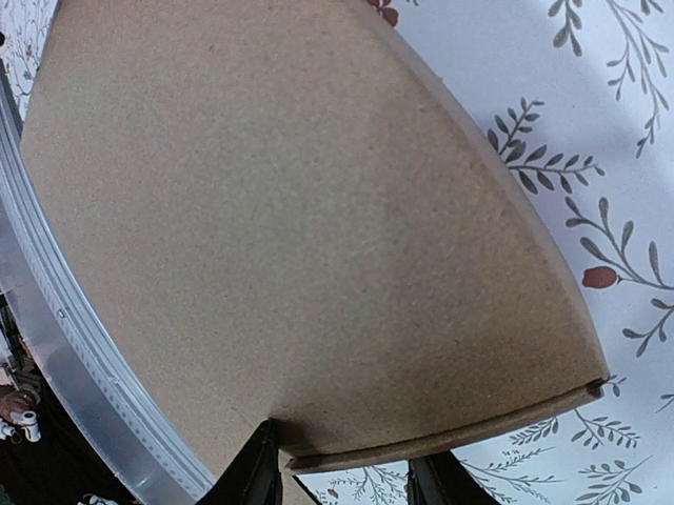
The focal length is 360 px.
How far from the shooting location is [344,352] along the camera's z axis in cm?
6.9

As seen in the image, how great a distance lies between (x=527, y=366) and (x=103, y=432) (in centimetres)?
57.4

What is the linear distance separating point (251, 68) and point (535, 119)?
0.072 metres

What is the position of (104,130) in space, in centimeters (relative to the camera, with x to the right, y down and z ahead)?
(-6.7, -3.4, 8.4)

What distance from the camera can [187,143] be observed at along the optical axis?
7.0cm

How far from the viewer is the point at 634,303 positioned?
82mm

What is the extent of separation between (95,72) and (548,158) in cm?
13.1

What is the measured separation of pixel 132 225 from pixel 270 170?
0.169 feet

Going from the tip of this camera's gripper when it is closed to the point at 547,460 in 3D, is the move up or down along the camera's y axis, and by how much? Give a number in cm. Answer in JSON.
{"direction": "down", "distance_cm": 3.1}

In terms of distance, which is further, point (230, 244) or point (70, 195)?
point (70, 195)

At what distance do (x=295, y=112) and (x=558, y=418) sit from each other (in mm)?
129

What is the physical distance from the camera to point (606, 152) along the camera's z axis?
75 millimetres

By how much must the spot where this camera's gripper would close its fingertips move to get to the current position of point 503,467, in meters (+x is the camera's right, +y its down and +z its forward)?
(0.068, 0.038, 0.027)

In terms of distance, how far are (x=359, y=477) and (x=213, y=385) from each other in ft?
0.373

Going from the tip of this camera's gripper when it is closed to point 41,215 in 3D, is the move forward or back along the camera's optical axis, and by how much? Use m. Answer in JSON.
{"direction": "forward", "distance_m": 0.163}

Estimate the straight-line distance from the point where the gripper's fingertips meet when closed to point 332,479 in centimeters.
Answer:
10.8

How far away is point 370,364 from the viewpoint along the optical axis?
2.64 inches

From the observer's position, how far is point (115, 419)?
0.329 m

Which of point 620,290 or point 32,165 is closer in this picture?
point 620,290

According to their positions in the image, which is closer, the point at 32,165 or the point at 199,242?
the point at 199,242

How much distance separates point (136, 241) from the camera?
0.292ft

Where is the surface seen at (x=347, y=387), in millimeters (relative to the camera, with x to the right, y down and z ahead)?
(2, 29, 72)

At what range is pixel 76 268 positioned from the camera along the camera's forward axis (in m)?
0.115

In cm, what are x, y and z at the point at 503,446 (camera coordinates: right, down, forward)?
(6.5, 7.8, 11.7)

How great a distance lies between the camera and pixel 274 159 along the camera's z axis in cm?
6.2
